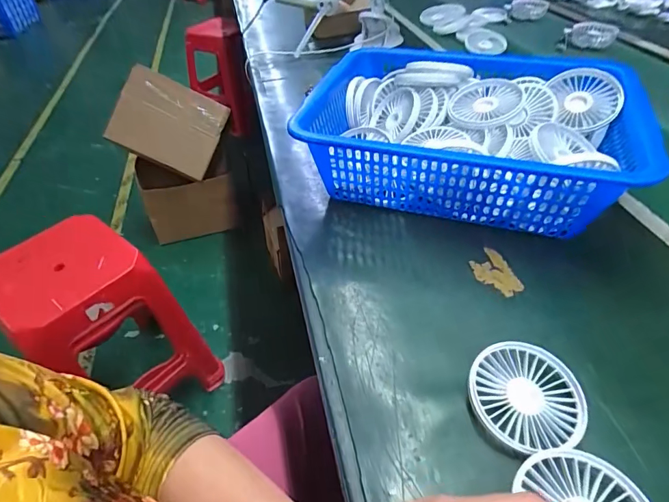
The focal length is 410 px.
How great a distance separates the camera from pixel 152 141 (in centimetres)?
134.8

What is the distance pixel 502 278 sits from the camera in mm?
445

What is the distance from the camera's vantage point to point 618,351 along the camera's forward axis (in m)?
0.392

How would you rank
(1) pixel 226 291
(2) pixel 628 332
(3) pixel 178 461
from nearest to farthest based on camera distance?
(3) pixel 178 461, (2) pixel 628 332, (1) pixel 226 291

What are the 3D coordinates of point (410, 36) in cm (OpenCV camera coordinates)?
(19.2, -54.5, 107.4)

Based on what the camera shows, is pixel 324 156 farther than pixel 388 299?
Yes

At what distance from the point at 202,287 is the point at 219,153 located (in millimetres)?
454

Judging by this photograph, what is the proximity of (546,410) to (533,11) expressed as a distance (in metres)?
1.204

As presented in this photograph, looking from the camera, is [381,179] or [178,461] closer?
[178,461]

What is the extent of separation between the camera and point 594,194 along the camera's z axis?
1.378ft

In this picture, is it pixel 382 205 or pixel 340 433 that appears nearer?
pixel 340 433

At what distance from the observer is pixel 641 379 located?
37.1cm

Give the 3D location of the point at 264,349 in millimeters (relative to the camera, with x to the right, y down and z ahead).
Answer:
(-209, 294, 1209)

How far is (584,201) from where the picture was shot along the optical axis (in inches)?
16.96

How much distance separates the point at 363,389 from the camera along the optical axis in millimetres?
360

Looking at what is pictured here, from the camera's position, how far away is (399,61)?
0.641 meters

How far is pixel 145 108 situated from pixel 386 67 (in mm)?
909

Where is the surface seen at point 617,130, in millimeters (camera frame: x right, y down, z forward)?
(327, -139, 496)

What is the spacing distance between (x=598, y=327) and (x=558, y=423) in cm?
13.1

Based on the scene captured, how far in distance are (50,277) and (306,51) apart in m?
0.705

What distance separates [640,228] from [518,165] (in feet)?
0.647

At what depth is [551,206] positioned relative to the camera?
0.448 metres

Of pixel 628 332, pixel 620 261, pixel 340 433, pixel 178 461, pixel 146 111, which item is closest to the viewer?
pixel 178 461
